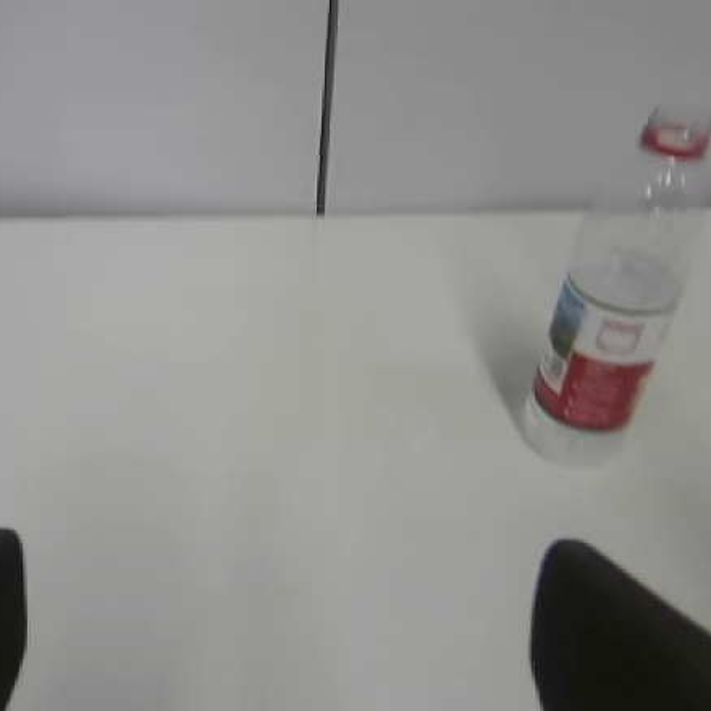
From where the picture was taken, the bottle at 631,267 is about 16.9 inches away.
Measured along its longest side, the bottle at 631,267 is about 8.4 inches.
